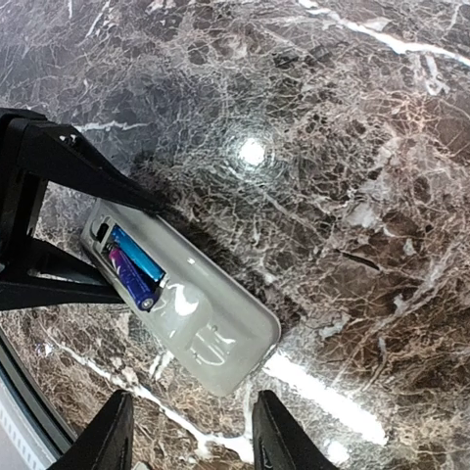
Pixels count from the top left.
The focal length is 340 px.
Query: If the end effector travels 2 inches straight along where it's pointed, does it stop short of the purple-blue battery near 145,298?
Result: yes
Query: If the end effector travels 7 inches straight along where it's pointed, does it stop short of the blue battery near 122,240?
Result: no
Query: gripper axis vs the blue battery near 122,240: inside 0.95 inches?
Result: no
Query: Estimate how far the purple-blue battery near 145,298 sits to the left or right of the gripper tips. (in inches)
Result: 1 inch to the left
